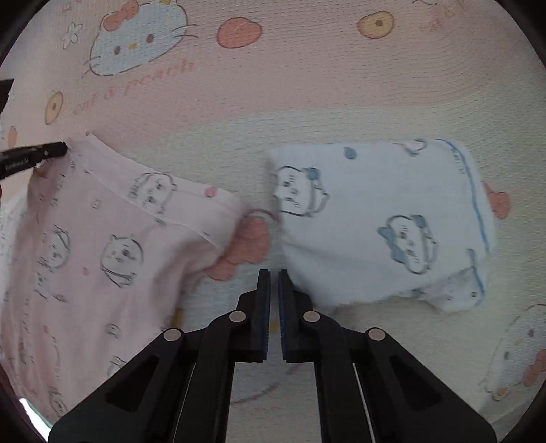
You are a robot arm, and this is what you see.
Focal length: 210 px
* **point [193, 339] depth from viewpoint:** 7.0 centimeters
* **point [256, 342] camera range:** 6.9 centimeters
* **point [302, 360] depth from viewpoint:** 6.7 centimeters
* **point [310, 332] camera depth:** 7.4 centimeters
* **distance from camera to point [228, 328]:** 7.3 centimeters
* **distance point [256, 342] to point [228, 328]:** 1.2 centimeters
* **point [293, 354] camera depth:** 6.7 centimeters
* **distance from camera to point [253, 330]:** 7.6 centimeters
